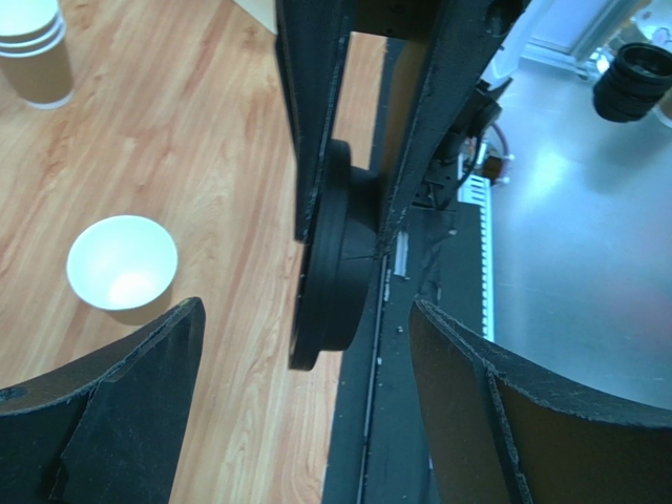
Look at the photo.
Between the lid near (332, 264) and the surface at (562, 215), the lens is nearest to the lid near (332, 264).
From the camera's viewpoint, the farther of the small tan paper cup near (123, 264) and the surface at (213, 132) is the surface at (213, 132).
Judging by eye, the surface at (421, 320) is 134 millimetres from the camera.
Seen from the camera, the surface at (114, 408) lies at a depth of 79 millimetres.
The range from the camera to the surface at (92, 335) is 429 millimetres.
In this image, the depth of the surface at (600, 320) is roughly 565 millimetres.
Relative to the camera, the surface at (278, 226) sits at a depth of 532 millimetres.
